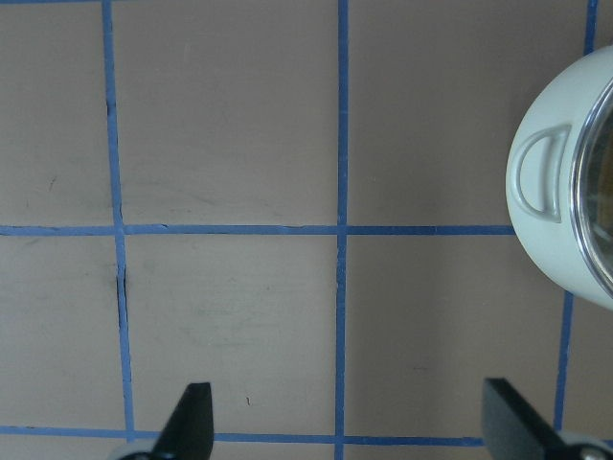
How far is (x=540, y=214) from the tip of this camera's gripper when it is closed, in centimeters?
25.2

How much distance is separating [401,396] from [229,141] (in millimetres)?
332

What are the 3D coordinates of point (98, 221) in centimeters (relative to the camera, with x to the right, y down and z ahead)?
(-22.8, -0.8, 47.6)

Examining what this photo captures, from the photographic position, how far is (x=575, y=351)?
47.3 cm

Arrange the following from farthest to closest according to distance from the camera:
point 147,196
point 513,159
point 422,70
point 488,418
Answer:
point 147,196, point 422,70, point 513,159, point 488,418

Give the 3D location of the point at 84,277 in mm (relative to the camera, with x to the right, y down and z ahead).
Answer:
(-248, 53, 485)

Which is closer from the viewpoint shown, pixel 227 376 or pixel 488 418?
pixel 488 418

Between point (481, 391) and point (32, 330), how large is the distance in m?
0.50

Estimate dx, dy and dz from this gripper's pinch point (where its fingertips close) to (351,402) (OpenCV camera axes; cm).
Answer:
(3.3, 13.3, 33.1)

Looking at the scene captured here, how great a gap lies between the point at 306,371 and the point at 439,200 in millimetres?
233

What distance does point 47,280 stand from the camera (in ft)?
1.60

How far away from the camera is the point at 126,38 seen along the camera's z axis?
0.45 metres

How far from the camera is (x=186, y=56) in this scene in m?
0.45

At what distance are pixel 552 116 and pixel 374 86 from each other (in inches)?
6.55

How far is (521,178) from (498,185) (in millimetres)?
89

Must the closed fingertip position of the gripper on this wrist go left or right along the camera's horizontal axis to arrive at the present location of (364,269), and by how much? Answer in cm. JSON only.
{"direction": "right", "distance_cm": 4.5}

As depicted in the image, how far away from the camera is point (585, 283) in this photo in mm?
349

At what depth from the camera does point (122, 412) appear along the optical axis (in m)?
0.51

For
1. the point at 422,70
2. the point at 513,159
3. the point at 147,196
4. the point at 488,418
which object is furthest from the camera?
the point at 147,196

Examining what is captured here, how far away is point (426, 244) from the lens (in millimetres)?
464

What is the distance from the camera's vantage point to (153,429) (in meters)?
0.51

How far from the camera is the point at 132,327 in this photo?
490mm

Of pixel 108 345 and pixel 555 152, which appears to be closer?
pixel 555 152

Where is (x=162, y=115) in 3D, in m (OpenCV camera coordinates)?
(-0.153, -0.118, 0.458)

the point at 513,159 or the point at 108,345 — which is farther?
the point at 108,345

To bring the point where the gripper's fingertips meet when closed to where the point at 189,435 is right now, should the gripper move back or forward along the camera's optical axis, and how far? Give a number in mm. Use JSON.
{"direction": "back", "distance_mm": 42}

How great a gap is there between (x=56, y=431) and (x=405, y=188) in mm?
484
